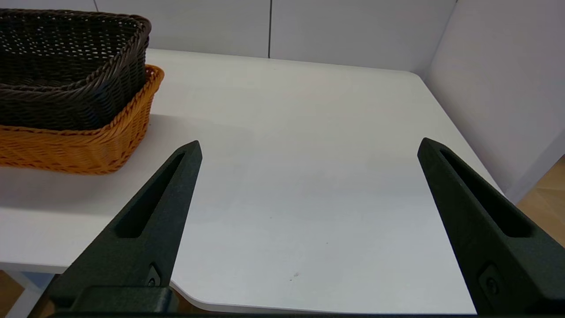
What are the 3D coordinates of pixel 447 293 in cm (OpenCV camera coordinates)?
(22.2, 14.5, 31.5)

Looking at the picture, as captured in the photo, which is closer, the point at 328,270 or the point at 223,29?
the point at 328,270

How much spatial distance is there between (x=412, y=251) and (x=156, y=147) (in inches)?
16.09

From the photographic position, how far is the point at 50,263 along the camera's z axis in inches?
12.13

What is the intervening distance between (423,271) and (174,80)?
597mm

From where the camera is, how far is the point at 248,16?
680mm

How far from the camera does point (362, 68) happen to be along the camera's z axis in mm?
769

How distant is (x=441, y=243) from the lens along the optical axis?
0.367 m

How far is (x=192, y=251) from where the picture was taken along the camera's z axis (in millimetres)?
338

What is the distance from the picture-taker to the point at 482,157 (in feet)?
1.724

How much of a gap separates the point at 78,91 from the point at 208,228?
22.8 centimetres

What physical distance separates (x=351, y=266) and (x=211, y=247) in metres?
0.170

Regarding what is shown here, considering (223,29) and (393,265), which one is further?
(223,29)

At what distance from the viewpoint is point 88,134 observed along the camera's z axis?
360 mm

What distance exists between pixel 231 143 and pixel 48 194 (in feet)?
0.924

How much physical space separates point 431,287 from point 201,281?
0.266 m

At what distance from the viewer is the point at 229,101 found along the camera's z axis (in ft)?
1.936

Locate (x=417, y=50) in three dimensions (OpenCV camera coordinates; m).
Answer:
(0.413, -0.305, 0.702)

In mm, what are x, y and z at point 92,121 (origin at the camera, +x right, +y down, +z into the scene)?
(-214, -61, 360)

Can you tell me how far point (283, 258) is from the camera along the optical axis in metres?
0.338

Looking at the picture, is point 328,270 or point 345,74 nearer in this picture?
point 328,270
